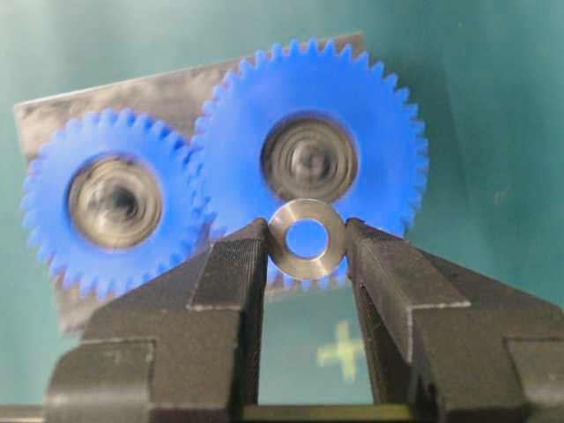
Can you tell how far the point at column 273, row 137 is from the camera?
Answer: 20.2 centimeters
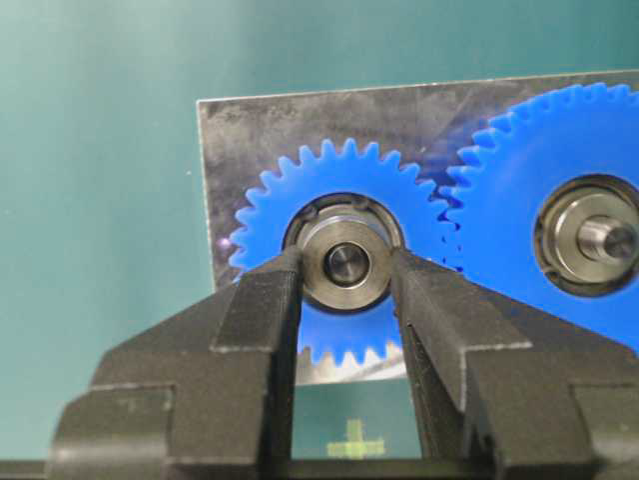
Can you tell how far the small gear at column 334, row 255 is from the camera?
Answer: 17.0 centimeters
